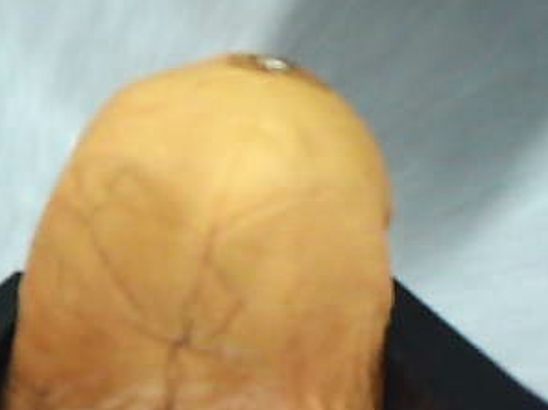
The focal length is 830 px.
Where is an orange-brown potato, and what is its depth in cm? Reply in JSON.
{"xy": [194, 385], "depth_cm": 9.6}
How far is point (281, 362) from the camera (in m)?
0.095
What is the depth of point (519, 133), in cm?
17.9
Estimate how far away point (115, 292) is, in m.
0.098
